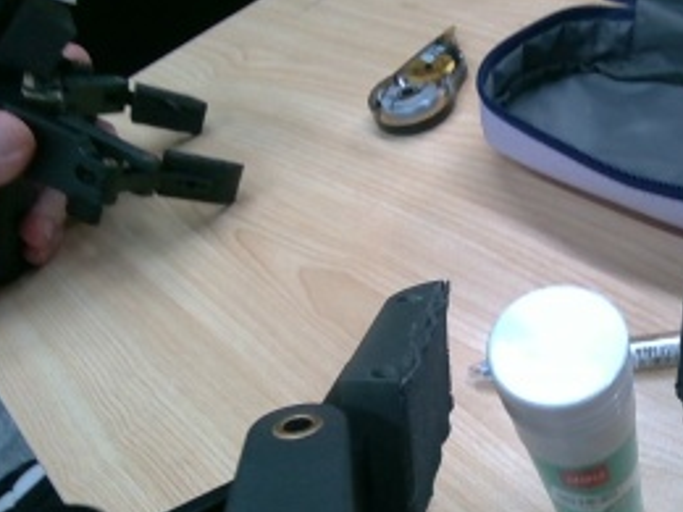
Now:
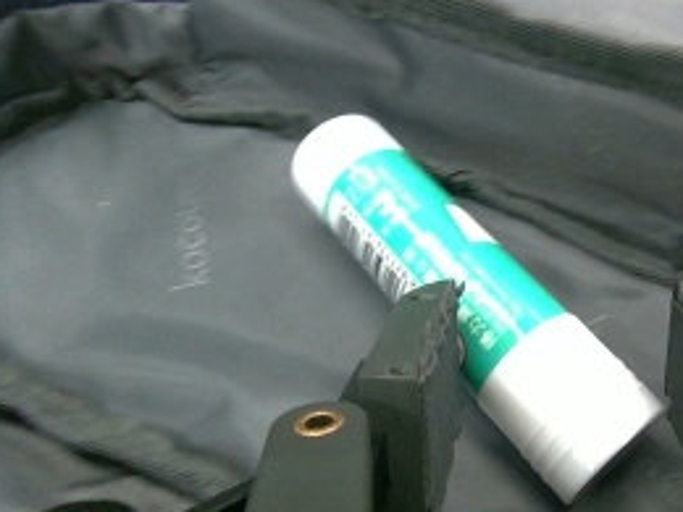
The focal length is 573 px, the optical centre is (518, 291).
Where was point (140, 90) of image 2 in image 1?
[596, 66]
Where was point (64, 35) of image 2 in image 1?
[573, 36]
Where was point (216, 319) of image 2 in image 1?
[663, 154]
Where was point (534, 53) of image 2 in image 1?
out of view
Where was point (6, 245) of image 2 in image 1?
[554, 124]
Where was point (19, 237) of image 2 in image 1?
[558, 122]
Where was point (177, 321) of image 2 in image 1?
[643, 154]
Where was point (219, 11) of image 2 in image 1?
[652, 21]
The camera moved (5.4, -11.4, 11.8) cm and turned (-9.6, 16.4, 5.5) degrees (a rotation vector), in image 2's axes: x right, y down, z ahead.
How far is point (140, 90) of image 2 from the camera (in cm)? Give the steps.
Match in image 1: (596, 66)
Lens distortion: small
With the camera's turn undone = (596, 66) rotated by (9.6, -16.4, -5.5) degrees = (401, -56)
Disparity in x = 401 - 140 = 261 px
Pixels from centre = 401 - 518 = -117 px
Depth = (focal length * move right - pixels from centre * move ahead) / disparity = (573 * 5.4 - (-117) * 11.8) / 261 = (3094.2 - (-1380.6)) / 261 = 4474.8 / 261 = 17.1 cm
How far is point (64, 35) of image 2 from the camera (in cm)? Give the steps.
Match in image 1: (573, 36)
Lens distortion: small
With the camera's turn undone = (573, 36) rotated by (9.6, -16.4, -5.5) degrees = (372, -93)
Disparity in x = 372 - 64 = 308 px
Pixels from centre = 372 - 518 = -146 px
Depth = (focal length * move right - pixels from centre * move ahead) / disparity = (573 * 5.4 - (-146) * 11.8) / 308 = (3094.2 - (-1722.8)) / 308 = 4817 / 308 = 15.6 cm
